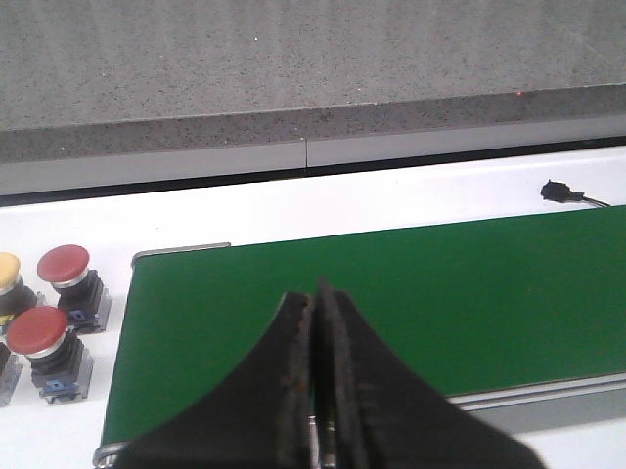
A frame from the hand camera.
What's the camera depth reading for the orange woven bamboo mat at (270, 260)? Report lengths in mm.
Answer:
not in this picture
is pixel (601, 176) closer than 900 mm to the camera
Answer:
yes
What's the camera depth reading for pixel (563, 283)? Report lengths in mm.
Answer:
368
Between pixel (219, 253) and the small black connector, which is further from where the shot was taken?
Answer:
small black connector
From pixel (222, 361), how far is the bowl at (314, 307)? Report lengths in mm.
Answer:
no bowl in view
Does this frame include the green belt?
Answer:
yes
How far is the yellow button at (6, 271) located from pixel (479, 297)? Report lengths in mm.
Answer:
361
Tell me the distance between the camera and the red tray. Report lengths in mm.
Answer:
not in frame
